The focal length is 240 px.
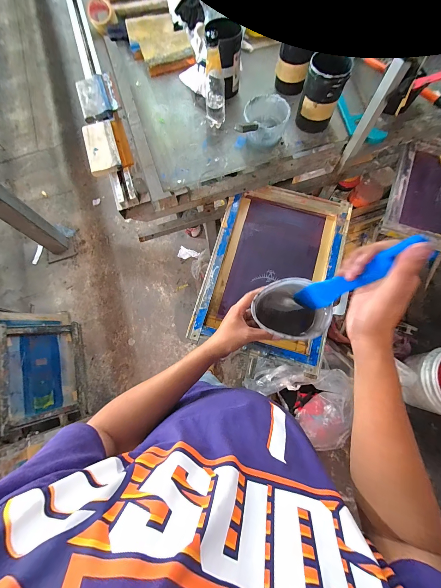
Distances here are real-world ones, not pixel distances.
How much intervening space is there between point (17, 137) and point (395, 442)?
96.55 inches

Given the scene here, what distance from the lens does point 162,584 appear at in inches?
5.91

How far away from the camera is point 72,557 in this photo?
15.7cm

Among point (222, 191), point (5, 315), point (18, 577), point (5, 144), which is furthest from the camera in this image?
point (5, 144)

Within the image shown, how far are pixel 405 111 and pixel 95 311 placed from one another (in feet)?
5.307

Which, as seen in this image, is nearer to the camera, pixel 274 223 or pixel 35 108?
pixel 274 223

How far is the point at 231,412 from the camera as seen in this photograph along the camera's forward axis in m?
0.342

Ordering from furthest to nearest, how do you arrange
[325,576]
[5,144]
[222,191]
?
[5,144]
[222,191]
[325,576]

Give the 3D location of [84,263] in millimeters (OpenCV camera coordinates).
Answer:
(-846, -188, 1516)

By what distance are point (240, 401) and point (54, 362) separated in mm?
1280

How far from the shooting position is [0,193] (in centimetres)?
113.1

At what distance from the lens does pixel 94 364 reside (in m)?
1.359

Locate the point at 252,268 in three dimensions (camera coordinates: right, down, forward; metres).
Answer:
(0.103, -0.081, 0.779)

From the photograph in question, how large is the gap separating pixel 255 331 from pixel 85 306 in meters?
1.319

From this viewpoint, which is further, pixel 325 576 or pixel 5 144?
pixel 5 144

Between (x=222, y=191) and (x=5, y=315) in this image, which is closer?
(x=222, y=191)

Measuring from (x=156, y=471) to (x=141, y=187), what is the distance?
2.225ft

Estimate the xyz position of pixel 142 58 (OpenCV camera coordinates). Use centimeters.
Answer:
(-26.1, -78.7, 81.5)

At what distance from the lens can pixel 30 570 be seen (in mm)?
148

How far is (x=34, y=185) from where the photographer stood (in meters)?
1.632

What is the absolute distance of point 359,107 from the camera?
740mm

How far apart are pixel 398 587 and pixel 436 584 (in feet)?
0.149

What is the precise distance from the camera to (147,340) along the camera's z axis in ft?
4.555
